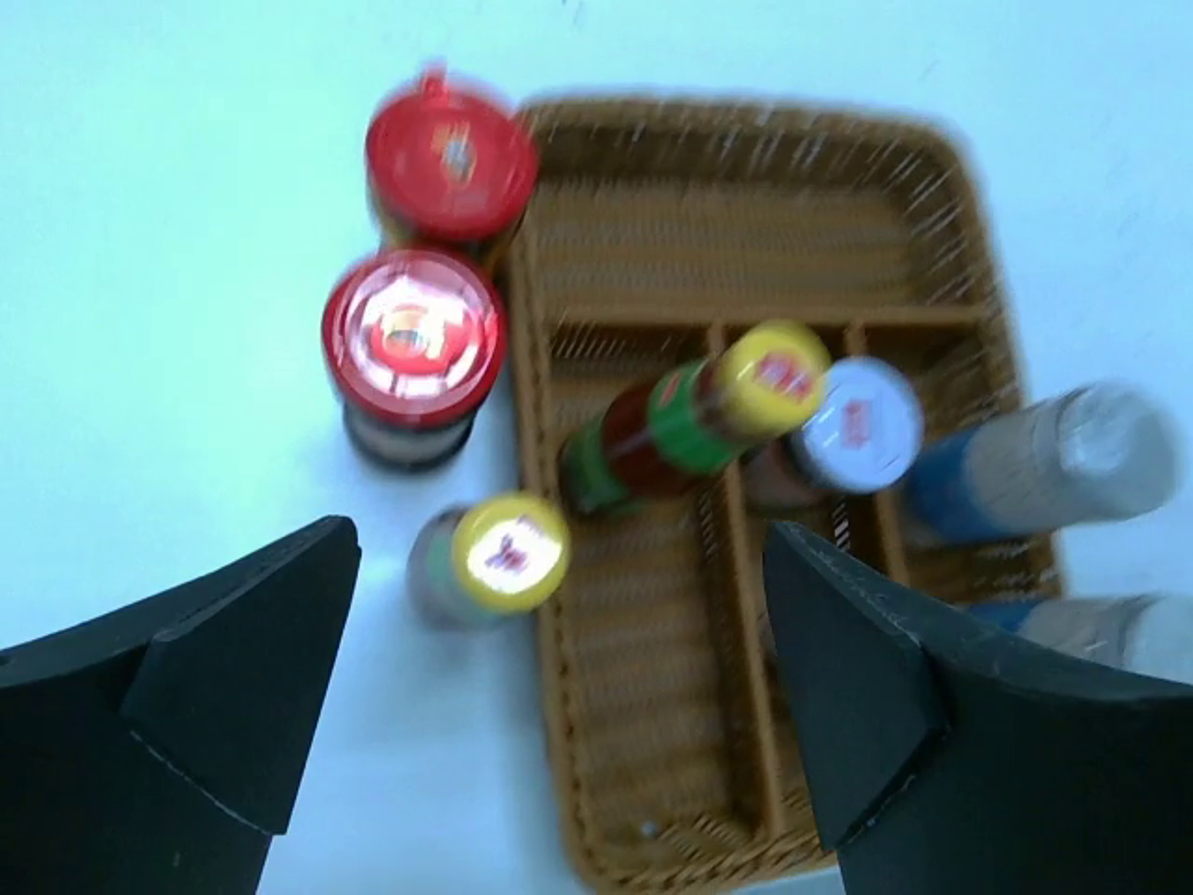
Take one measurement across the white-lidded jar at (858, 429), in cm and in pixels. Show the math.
Real size ≈ 8.7 cm
Edges: (788, 507), (905, 379)
Size in the image = √((905 − 788)² + (507 − 379)²) = 173 px
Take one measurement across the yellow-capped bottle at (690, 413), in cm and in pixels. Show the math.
Real size ≈ 4.1 cm
Edges: (669, 372), (719, 470)
Size in the image = √((719 − 669)² + (470 − 372)²) = 110 px
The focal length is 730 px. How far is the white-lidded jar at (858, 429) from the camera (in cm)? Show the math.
Distance from the camera = focal length × real size ÷ size in the image = 730 × 8.7 ÷ 173 = 36.7 cm
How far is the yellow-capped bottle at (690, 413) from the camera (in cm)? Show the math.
Distance from the camera = focal length × real size ÷ size in the image = 730 × 4.1 ÷ 110 = 27.2 cm
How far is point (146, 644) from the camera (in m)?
0.083
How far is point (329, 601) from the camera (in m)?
0.136
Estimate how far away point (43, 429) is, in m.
0.349
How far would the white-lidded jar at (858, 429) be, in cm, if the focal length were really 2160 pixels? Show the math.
Distance from the camera = focal length × real size ÷ size in the image = 2160 × 8.7 ÷ 173 = 108.6 cm
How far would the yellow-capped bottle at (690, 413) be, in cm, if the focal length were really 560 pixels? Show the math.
Distance from the camera = focal length × real size ÷ size in the image = 560 × 4.1 ÷ 110 = 20.9 cm
